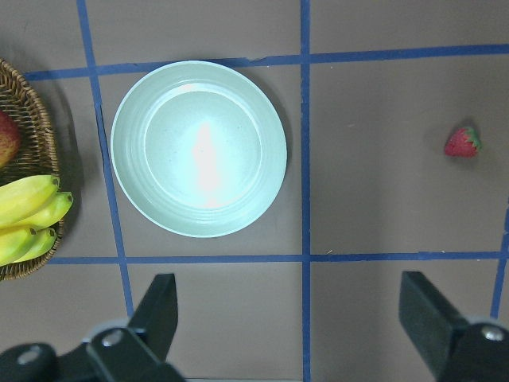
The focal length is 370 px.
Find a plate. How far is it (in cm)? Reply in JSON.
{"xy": [199, 143], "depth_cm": 42.8}
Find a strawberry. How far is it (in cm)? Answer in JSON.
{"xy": [464, 143], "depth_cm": 39.2}
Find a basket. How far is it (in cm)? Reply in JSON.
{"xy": [36, 158], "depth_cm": 44.1}
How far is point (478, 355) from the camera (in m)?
0.09
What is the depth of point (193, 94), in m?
0.41
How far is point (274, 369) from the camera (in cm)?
51.9
